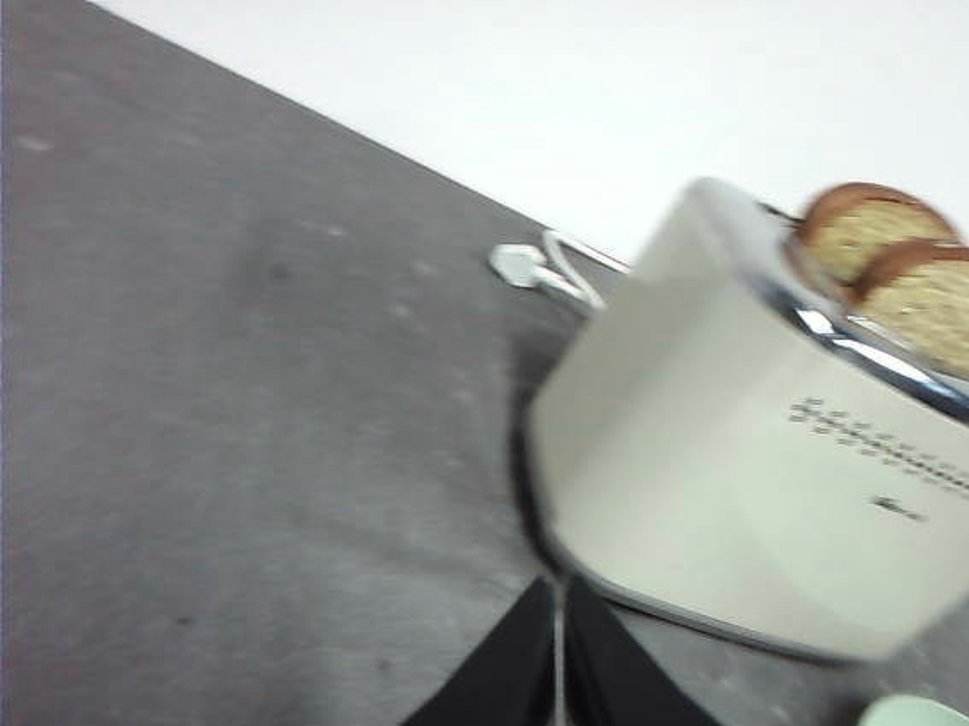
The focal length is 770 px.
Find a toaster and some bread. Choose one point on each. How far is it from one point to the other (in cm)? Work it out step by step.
Toaster: at (761, 474), depth ≈ 33.4 cm
Bread: at (857, 217), depth ≈ 38.2 cm
Gap across the image ≈ 13.6 cm
Depth gap = 38.2 − 33.4 = 4.8 cm
Distance = √(gap across the image² + depth gap²) = √(13.6² + 4.8²) = 14.4 cm
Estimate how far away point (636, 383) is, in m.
0.352
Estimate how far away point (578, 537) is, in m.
0.371
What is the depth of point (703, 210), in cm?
35.2
